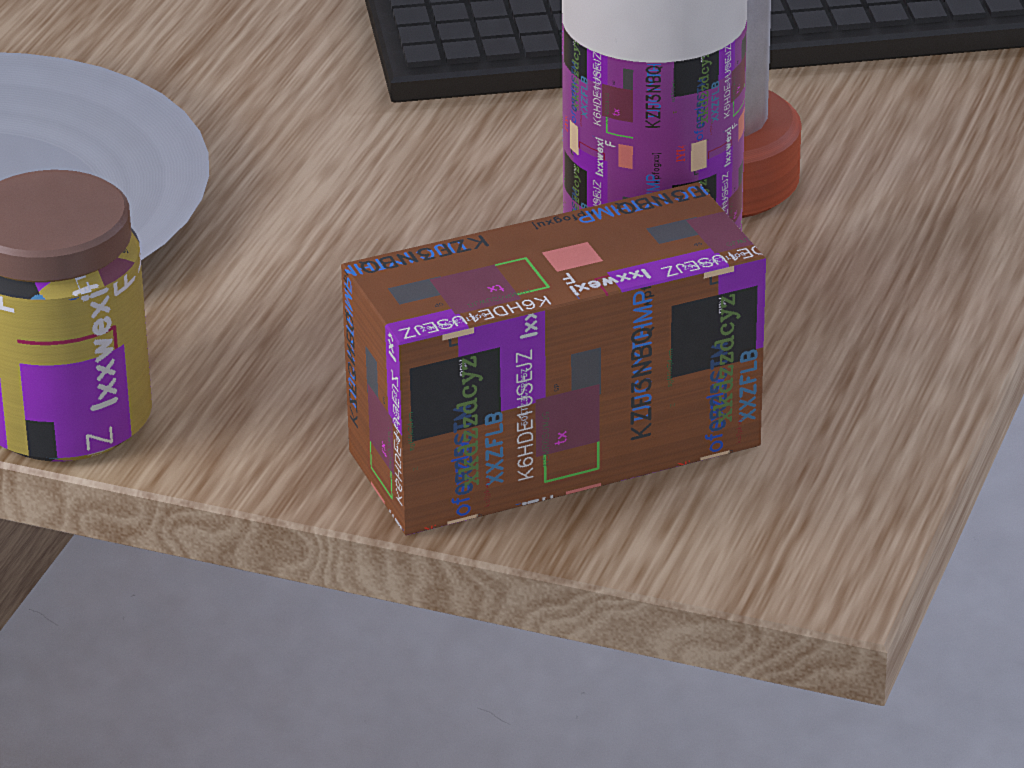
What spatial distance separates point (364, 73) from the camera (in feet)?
6.070

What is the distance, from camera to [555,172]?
1.771 m

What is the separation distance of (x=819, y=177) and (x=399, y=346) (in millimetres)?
343

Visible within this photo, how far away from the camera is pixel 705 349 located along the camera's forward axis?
1.548 m

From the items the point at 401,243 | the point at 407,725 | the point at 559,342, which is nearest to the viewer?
the point at 559,342

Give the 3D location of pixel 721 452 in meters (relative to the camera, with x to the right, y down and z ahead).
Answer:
(0.086, 0.028, 1.580)

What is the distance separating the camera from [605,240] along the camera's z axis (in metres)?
1.546

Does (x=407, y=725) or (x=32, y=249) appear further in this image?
(x=407, y=725)

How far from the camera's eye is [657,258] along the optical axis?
5.034 ft

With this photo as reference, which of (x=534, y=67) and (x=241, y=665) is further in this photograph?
(x=241, y=665)

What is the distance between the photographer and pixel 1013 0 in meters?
1.867

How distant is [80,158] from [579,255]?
1.101 feet

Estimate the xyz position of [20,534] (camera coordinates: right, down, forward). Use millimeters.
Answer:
(-329, 101, 2571)

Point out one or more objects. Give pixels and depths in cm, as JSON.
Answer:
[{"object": "jar", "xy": [70, 317], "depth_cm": 153.9}]

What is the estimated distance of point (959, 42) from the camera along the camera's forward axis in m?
1.854

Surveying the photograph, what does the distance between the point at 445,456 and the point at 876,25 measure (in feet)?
1.427

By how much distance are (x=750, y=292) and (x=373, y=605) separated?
1079 millimetres

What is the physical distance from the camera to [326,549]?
154.6 centimetres
